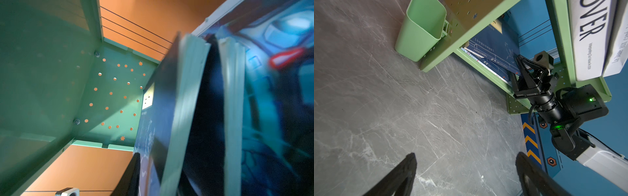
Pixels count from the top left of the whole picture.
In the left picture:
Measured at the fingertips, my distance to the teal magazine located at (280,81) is 0.099 m.
